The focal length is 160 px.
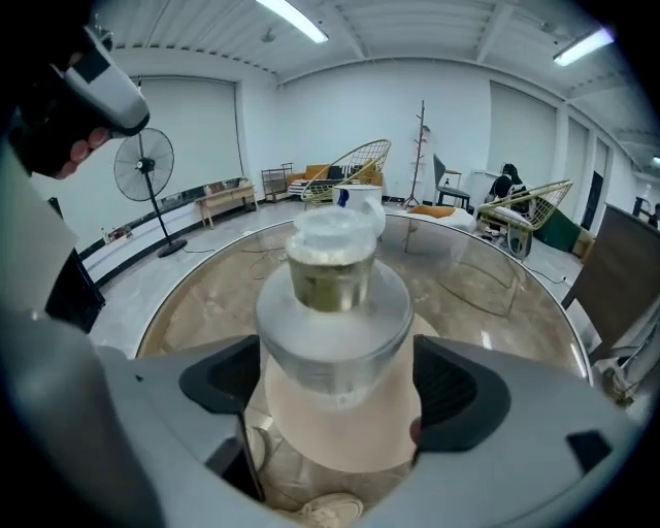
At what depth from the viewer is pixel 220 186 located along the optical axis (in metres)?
2.294

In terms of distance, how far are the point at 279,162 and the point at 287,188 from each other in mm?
627

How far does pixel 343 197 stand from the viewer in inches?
7.92

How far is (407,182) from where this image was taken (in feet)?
8.116

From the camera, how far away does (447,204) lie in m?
2.291

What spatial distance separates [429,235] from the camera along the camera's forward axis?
355mm

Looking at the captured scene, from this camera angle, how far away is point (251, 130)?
7.292ft

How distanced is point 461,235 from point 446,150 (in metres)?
2.866

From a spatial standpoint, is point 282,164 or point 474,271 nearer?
point 474,271

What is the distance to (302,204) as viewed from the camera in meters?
2.647

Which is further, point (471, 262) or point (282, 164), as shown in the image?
point (282, 164)

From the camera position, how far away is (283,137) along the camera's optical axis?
285.8cm

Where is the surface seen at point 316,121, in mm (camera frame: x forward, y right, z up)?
(2472, -349, 2813)

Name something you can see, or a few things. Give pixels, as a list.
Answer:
- small clear container (330,298)
- round table (516,308)

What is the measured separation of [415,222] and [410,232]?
32mm

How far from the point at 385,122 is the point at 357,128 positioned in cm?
51.4

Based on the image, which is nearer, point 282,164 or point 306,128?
point 306,128

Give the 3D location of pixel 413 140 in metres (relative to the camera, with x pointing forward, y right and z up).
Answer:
(2.080, 1.345, 2.062)
